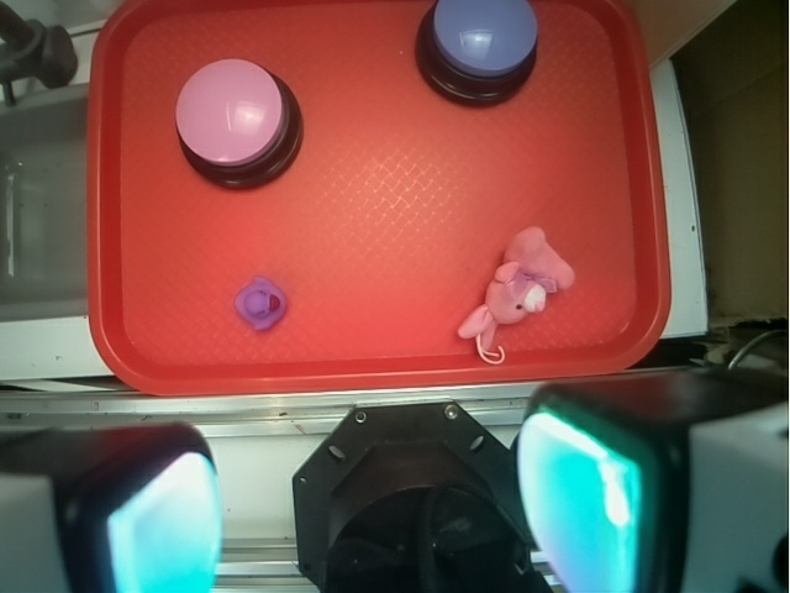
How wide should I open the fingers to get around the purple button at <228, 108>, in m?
0.072
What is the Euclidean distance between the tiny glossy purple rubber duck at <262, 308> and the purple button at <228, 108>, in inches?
5.5
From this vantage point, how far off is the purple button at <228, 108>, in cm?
27.2
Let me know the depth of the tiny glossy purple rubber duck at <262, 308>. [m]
0.287
